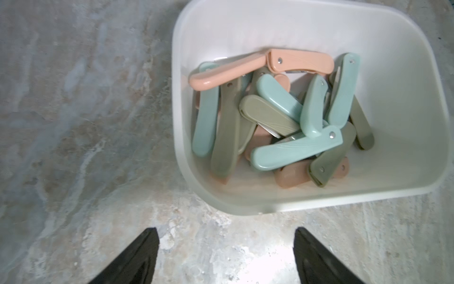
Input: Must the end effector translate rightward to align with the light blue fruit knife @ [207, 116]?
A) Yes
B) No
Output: B
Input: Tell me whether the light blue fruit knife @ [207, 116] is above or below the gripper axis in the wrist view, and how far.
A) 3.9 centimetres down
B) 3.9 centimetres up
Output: B
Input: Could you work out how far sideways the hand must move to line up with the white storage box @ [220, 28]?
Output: 0.4 centimetres left.
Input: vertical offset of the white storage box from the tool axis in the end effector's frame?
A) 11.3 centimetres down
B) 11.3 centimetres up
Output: B
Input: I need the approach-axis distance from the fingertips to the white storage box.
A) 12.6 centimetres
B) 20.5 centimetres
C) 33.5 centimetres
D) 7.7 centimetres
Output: A
